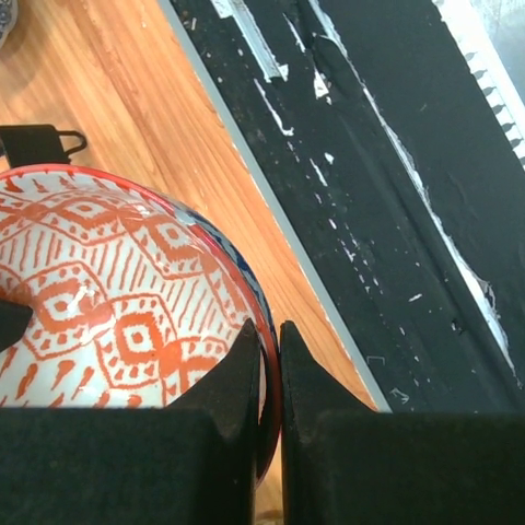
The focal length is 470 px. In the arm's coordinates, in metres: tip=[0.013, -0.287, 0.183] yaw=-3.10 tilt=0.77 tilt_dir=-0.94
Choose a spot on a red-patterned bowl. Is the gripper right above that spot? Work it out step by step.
Red-patterned bowl: at (60, 240)
Going straight down, the gripper lands at: (403, 237)
Offset right in the picture ≈ -0.072 m
Offset up in the picture ≈ 0.023 m
Picture right, in the arm's axes = (cos(yaw), sin(yaw)) = (cos(-3.10), sin(-3.10)) = (-0.999, -0.042)
Picture up, in the arm's axes = (-sin(yaw), cos(yaw)) = (0.042, -0.999)
Move = offset right × picture right + offset up × picture up = -0.072 × (-0.999, -0.042) + 0.023 × (0.042, -0.999) = (0.073, -0.020) m
Goal = tip + move = (0.013, -0.287) + (0.073, -0.020) = (0.086, -0.307) m
Length of the move = √(0.073² + (-0.020)²) = 0.076 m
Lined up (within 0.02 m)? 0.076 ≥ 0.02, so no
